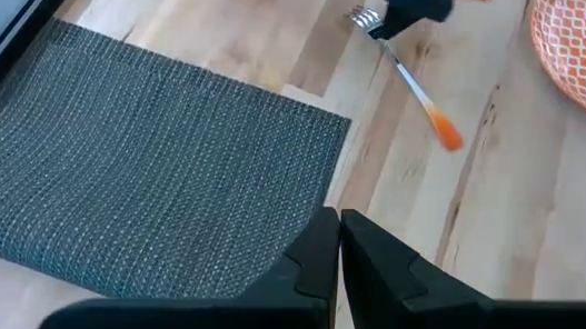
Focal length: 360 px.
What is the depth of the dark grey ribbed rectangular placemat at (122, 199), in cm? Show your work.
Real size ≈ 24.2 cm
Edge pixels: (91, 290), (171, 60)
Size in the image = √((171 - 91)² + (290 - 60)²) = 244 px
Distance = focal length × real size / size in the image = 360 × 24.2 / 244 = 35.7 cm
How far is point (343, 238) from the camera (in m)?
0.092
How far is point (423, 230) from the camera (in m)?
0.359
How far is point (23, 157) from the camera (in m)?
0.339
